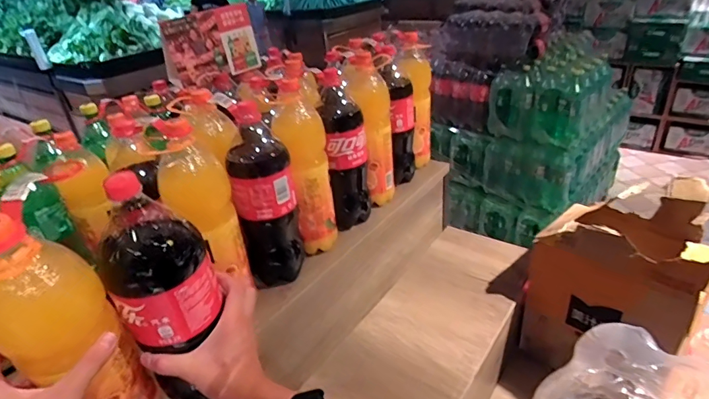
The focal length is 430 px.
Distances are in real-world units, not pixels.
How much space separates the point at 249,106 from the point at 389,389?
563mm

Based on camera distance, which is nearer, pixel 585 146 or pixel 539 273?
pixel 539 273

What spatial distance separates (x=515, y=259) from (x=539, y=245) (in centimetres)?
22.0

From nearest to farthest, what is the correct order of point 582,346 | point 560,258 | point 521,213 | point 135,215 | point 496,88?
point 135,215
point 582,346
point 560,258
point 496,88
point 521,213

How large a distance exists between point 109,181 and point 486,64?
6.488 ft

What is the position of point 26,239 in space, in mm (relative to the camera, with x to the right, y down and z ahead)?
(-279, 34, 370)

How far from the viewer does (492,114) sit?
2.09m

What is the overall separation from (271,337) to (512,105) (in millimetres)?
1679

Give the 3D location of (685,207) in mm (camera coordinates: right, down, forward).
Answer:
(664, 17, 871)

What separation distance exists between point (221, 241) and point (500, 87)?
1741 millimetres

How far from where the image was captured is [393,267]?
105.4 centimetres

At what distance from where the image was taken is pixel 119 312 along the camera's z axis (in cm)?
44.9

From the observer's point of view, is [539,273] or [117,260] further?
[539,273]

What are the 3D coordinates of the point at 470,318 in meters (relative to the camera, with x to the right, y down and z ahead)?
(0.256, 0.263, 0.959)

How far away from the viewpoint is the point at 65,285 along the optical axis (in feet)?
1.34

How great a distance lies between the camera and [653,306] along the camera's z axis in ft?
2.66

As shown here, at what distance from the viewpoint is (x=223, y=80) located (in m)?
1.05

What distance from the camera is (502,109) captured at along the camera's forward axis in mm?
2059

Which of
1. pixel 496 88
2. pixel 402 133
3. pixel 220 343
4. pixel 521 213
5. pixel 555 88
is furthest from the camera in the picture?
pixel 521 213

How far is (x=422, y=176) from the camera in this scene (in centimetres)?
116.2

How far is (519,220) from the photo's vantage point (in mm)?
2305

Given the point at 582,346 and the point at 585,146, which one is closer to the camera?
the point at 582,346
